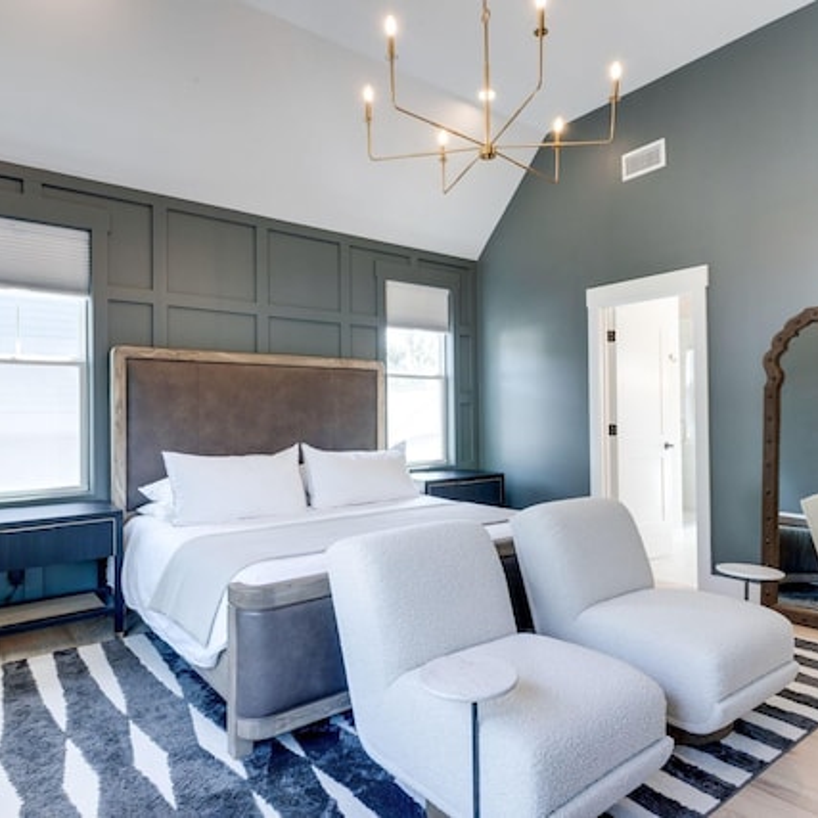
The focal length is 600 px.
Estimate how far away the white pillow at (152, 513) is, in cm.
361.1
